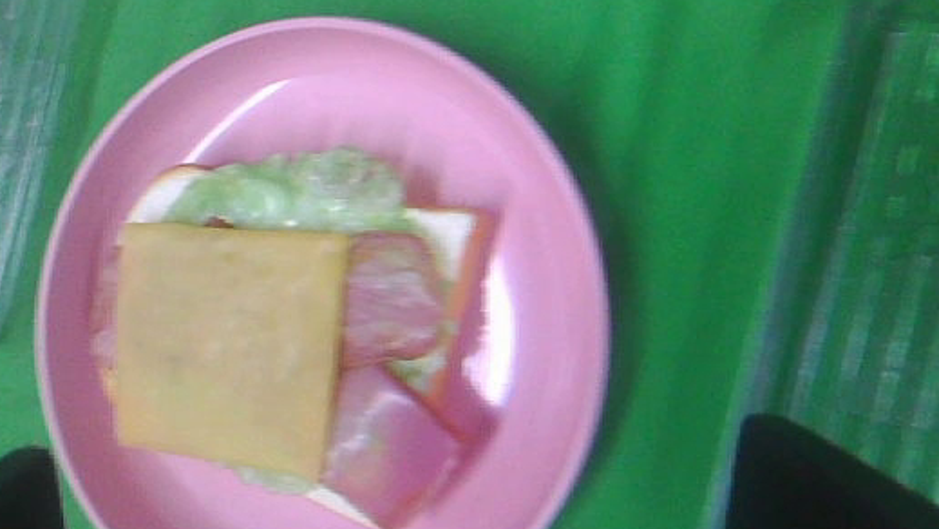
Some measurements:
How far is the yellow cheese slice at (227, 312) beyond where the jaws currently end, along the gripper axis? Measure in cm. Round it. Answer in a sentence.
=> The gripper's remaining advance to be level with the yellow cheese slice at (227, 312) is 18 cm.
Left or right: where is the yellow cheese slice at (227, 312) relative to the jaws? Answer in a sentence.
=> Relative to my fingers, the yellow cheese slice at (227, 312) is on my left.
